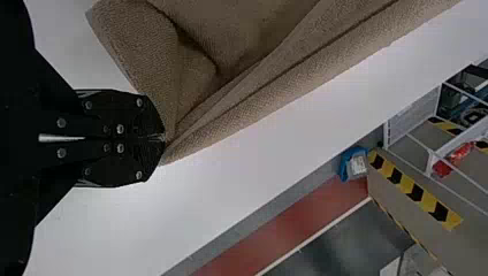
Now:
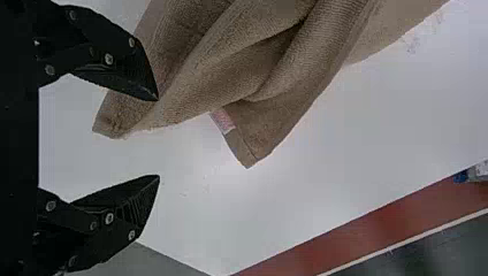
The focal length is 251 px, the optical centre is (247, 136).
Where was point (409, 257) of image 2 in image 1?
[313, 252]
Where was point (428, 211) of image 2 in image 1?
[323, 209]
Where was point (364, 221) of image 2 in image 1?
[273, 226]
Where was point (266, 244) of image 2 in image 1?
[162, 255]
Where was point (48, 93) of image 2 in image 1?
out of view
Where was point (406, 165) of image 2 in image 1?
[277, 164]
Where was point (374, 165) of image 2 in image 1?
[251, 166]
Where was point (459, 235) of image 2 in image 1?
[347, 226]
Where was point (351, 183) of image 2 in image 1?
[234, 184]
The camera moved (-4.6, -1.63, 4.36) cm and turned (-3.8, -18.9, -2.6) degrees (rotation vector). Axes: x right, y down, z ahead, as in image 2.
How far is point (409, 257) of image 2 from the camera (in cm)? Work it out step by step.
Same point in image 1: (313, 252)
Lens distortion: small
Corrected for the turn = (313, 252) rotated by (3.8, 18.9, 2.6) degrees = (404, 253)
Parallax in x = 404 - 409 = -5 px, too small to triangulate
Estimated depth ~ 276.3 cm
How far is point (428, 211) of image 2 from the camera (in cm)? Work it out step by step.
Same point in image 1: (323, 209)
Lens distortion: small
Corrected for the turn = (323, 209) rotated by (3.8, 18.9, 2.6) degrees = (421, 208)
Parallax in x = 421 - 428 = -7 px, too small to triangulate
Estimated depth ~ 215.8 cm
